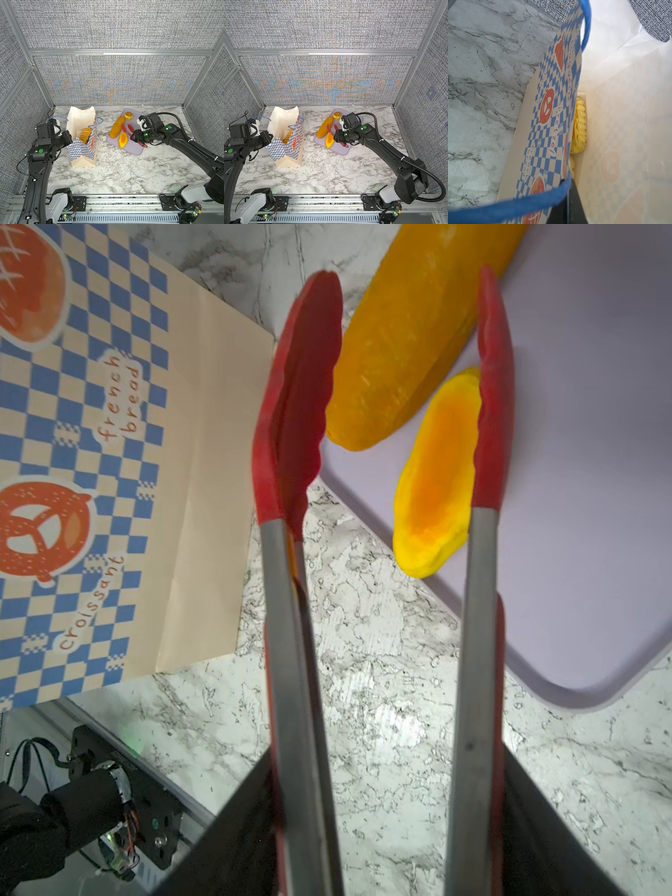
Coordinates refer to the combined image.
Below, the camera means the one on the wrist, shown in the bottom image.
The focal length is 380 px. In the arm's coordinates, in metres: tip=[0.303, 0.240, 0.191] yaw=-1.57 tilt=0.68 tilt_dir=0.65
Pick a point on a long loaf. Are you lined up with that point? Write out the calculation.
Long loaf: at (409, 340)
Spot straight below the gripper: (385, 761)
Offset right in the picture ≈ -0.041 m (as if seen from straight overhead; perspective puts the point's pixel right of the landing spot)
Offset up in the picture ≈ 0.176 m
Picture right, in the arm's axes = (cos(yaw), sin(yaw)) = (cos(-1.57), sin(-1.57)) = (0.001, -1.000)
Picture up, in the arm's axes = (-sin(yaw), cos(yaw)) = (1.000, 0.001)
Move = offset right × picture right + offset up × picture up = -0.041 × (0.001, -1.000) + 0.176 × (1.000, 0.001) = (0.176, 0.041) m
Target = tip + move = (0.303, 0.240) + (0.176, 0.041) = (0.479, 0.281) m
Distance to move = √(0.176² + 0.041²) = 0.181 m
Lined up (within 0.02 m)? 0.181 ≥ 0.02, so no
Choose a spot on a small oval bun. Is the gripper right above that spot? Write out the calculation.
Small oval bun: at (441, 480)
Spot straight below the gripper: (385, 761)
Offset right in the picture ≈ -0.025 m (as if seen from straight overhead; perspective puts the point's pixel right of the landing spot)
Offset up in the picture ≈ 0.095 m
Picture right, in the arm's axes = (cos(yaw), sin(yaw)) = (cos(-1.57), sin(-1.57)) = (0.001, -1.000)
Picture up, in the arm's axes = (-sin(yaw), cos(yaw)) = (1.000, 0.001)
Move = offset right × picture right + offset up × picture up = -0.025 × (0.001, -1.000) + 0.095 × (1.000, 0.001) = (0.095, 0.025) m
Target = tip + move = (0.303, 0.240) + (0.095, 0.025) = (0.398, 0.265) m
Distance to move = √(0.095² + 0.025²) = 0.098 m
Lined up (within 0.02 m)? 0.098 ≥ 0.02, so no
